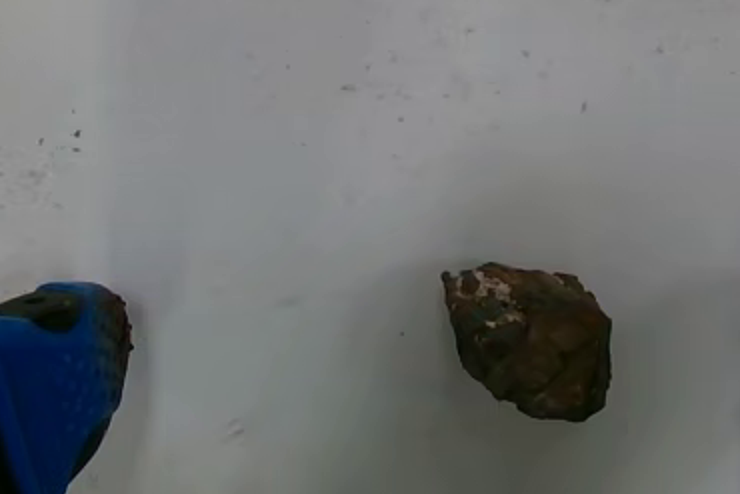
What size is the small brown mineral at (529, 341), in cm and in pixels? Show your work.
Physical size ≈ 1.9 cm
Opposite edges: (456, 339), (608, 344)
Size in the image = √((608 - 456)² + (344 - 339)²) = 152 px
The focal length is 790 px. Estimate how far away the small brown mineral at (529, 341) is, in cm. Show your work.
Distance = focal length × physical size / size in the image = 790 × 1.9 / 152 = 9.9 cm
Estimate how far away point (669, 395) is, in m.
0.120
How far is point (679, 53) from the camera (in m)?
0.101
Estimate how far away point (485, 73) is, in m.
0.103
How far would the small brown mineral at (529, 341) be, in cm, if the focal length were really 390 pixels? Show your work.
Distance = focal length × physical size / size in the image = 390 × 1.9 / 152 = 4.9 cm
